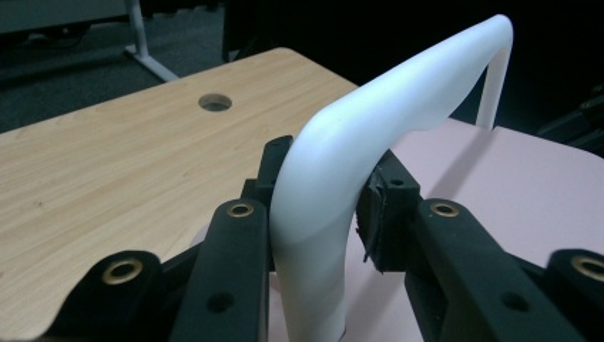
i need the depth for the handle at <321, 193>
Use centimetres.
8.2 cm
What's the z-distance of the point at <366, 154> from the camera (centimetres)?
8.9 cm
how much deeper in the frame is the point at <190, 197> than the point at <261, 254>
Use centimetres.
27.7 cm
Which has the larger depth value, the point at <56, 289> or the point at <344, 183>?
The point at <56, 289>
Quick one: depth of the point at <158, 17> (centimetres)?
213.8 cm
how far away is the point at <147, 268> from the camera in this shot
Use centimetres.
6.0 cm
